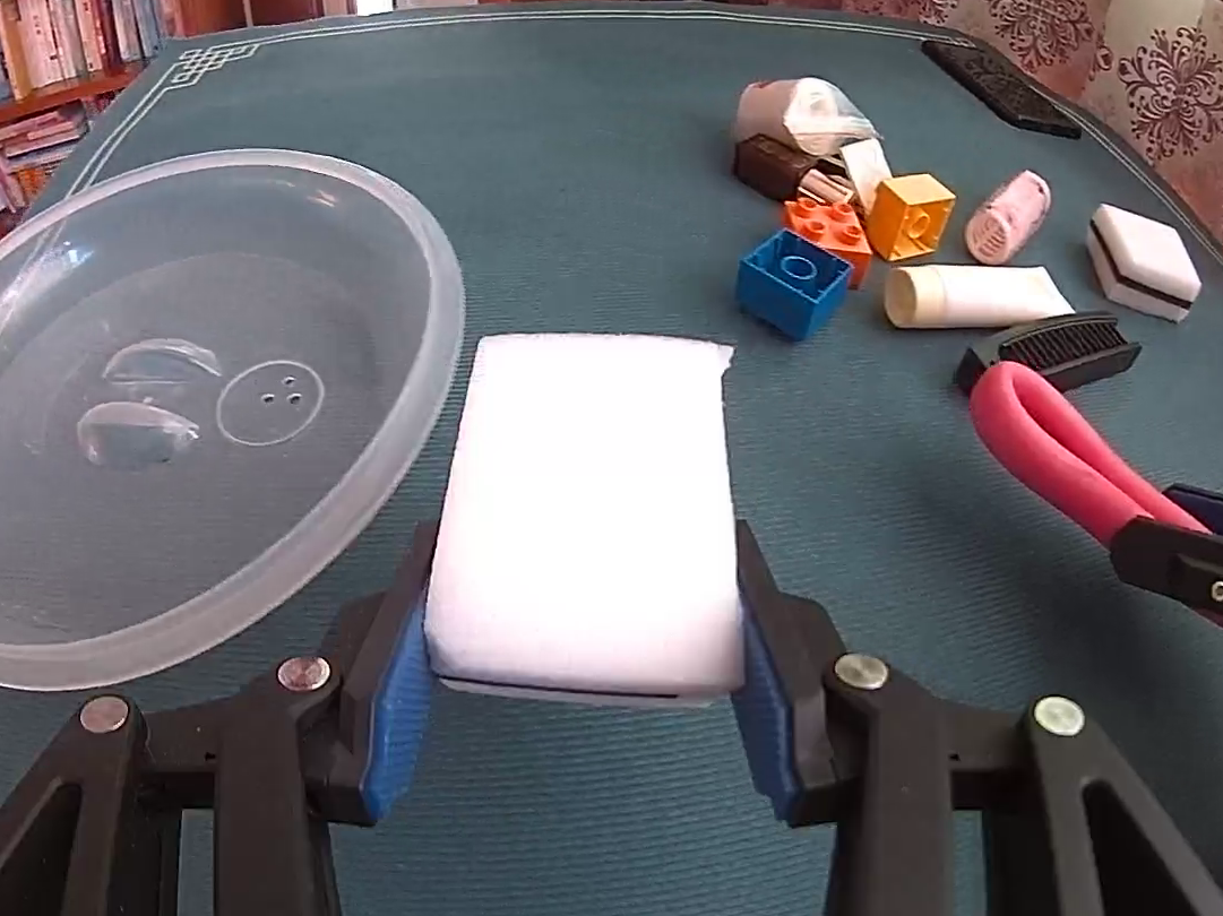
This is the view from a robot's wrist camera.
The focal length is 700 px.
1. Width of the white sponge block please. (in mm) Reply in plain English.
Side to side, the width of the white sponge block is about 45 mm.
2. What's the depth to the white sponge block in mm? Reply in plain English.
Looking through the camera, the white sponge block is about 107 mm away.
